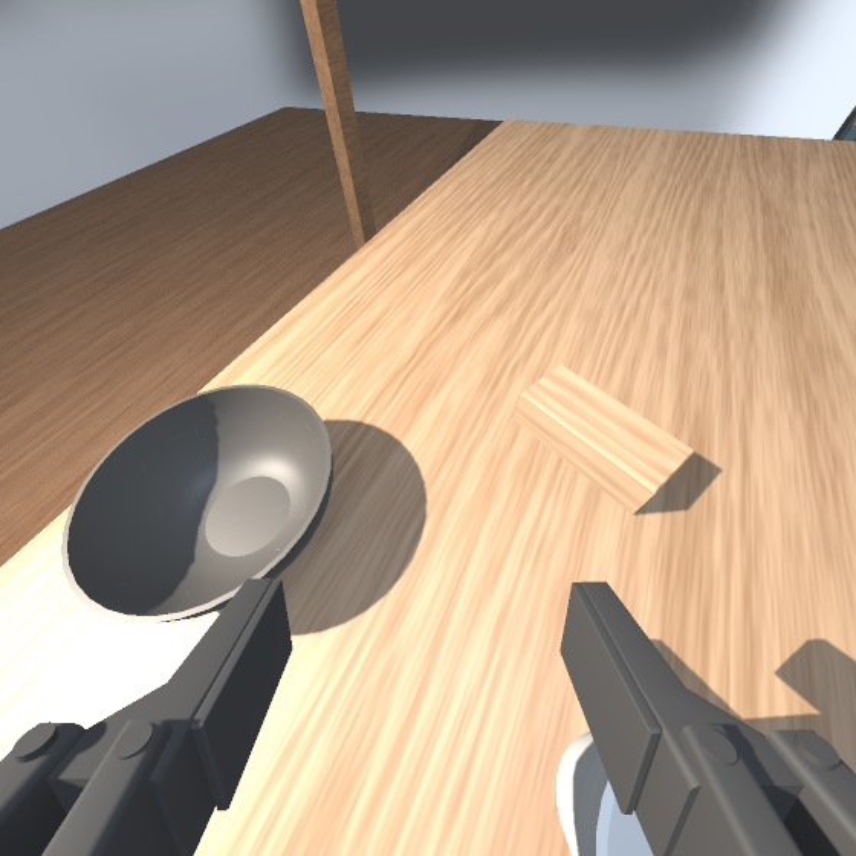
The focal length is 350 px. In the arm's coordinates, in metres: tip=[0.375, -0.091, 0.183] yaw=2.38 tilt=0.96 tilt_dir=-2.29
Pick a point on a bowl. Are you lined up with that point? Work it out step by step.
Bowl: pixel (199, 505)
Spot straight below the gripper: (442, 651)
Gap right in the image: about -0.185 m
Gap up in the image: about 0.094 m
Image right, in the arm's axes = (cos(yaw), sin(yaw)) = (cos(2.38), sin(2.38)) = (-0.724, 0.690)
Image up, in the arm's axes = (-sin(yaw), cos(yaw)) = (-0.690, -0.724)
Move = gap right * image right + gap up * image up = -0.185 * (-0.724, 0.690) + 0.094 * (-0.690, -0.724) = (0.069, -0.196) m
Target = tip + move = (0.375, -0.091) + (0.069, -0.196) = (0.444, -0.287) m
Distance to move = sqrt(0.069^2 + (-0.196)^2) = 0.208 m
Lined up (within 0.02 m)? 0.208 >= 0.02, so no
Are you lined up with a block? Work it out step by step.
Block: pixel (601, 437)
Spot straight below the gripper: (442, 651)
Gap right in the image: about 0.115 m
Gap up in the image: about 0.125 m
Image right, in the arm's axes = (cos(yaw), sin(yaw)) = (cos(2.38), sin(2.38)) = (-0.724, 0.690)
Image up, in the arm's axes = (-sin(yaw), cos(yaw)) = (-0.690, -0.724)
Move = gap right * image right + gap up * image up = 0.115 * (-0.724, 0.690) + 0.125 * (-0.690, -0.724) = (-0.170, -0.011) m
Target = tip + move = (0.375, -0.091) + (-0.170, -0.011) = (0.205, -0.102) m
Distance to move = sqrt((-0.170)^2 + (-0.011)^2) = 0.170 m
Lined up (within 0.02 m)? 0.170 >= 0.02, so no
